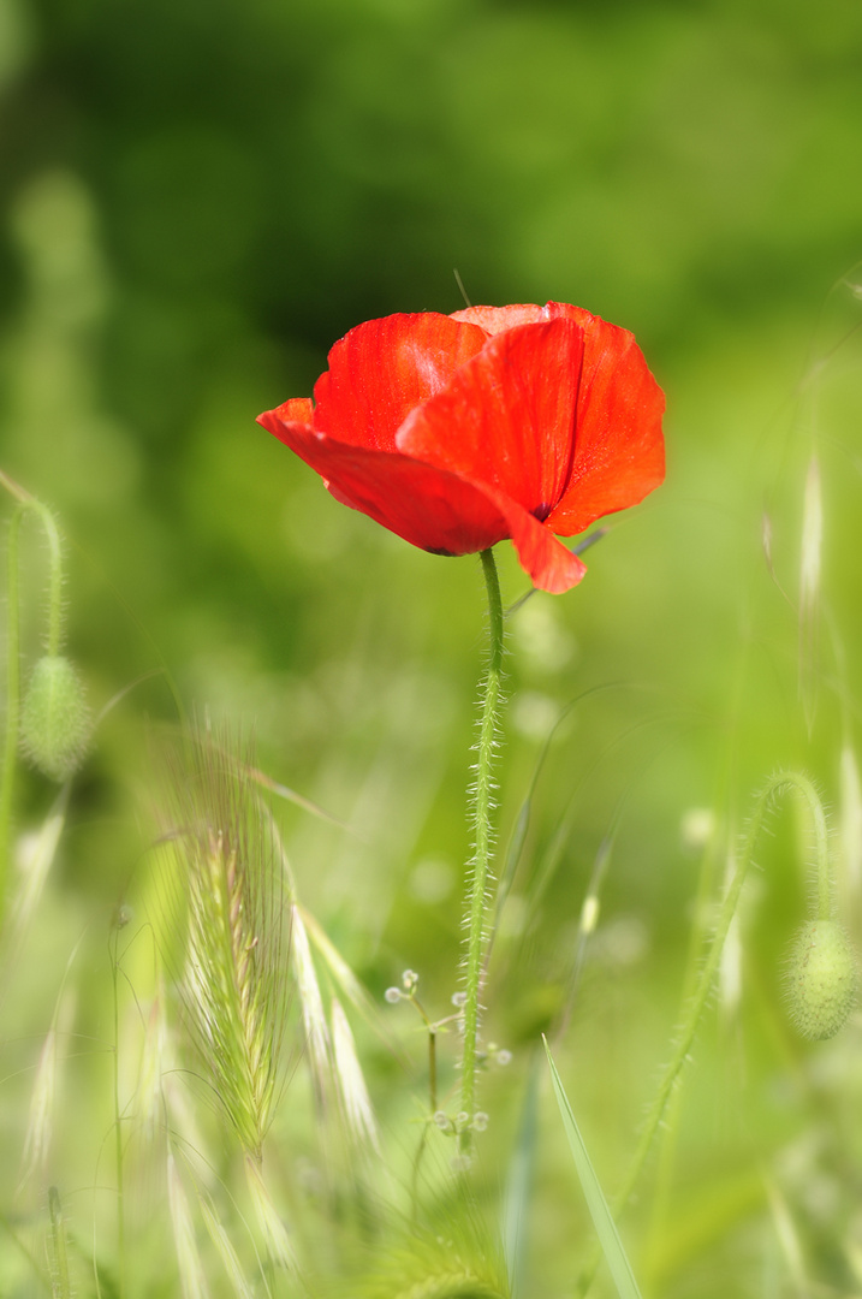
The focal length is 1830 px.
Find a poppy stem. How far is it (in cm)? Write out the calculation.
Position in the image: (479, 849)
Edges: (464, 1151), (489, 549)
Apparent size = √((489 − 464)² + (1151 − 549)²) = 603 px
True size ≈ 9.3 cm
Depth = focal length × true size / apparent size = 1830 × 9.3 / 603 = 28.2 cm
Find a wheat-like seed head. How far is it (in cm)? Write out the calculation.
Position in the image: (226, 927)
Edges: (202, 733), (257, 1157)
Apparent size = √((257 − 202)² + (1157 − 733)²) = 428 px
True size ≈ 7.0 cm
Depth = focal length × true size / apparent size = 1830 × 7.0 / 428 = 29.9 cm
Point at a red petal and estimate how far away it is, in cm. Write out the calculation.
Position in the image: (399, 491)
Edges: (259, 421), (500, 538)
Apparent size = √((500 − 259)² + (538 − 421)²) = 268 px
True size ≈ 4.1 cm
Depth = focal length × true size / apparent size = 1830 × 4.1 / 268 = 28.0 cm
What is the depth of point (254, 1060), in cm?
29.0
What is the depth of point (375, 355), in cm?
30.9
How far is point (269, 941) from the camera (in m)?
0.297
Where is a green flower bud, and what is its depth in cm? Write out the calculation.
Position in the image: (54, 718)
Edges: (53, 654), (58, 780)
Apparent size = √((58 − 53)² + (780 − 654)²) = 126 px
True size ≈ 2.2 cm
Depth = focal length × true size / apparent size = 1830 × 2.2 / 126 = 32.0 cm
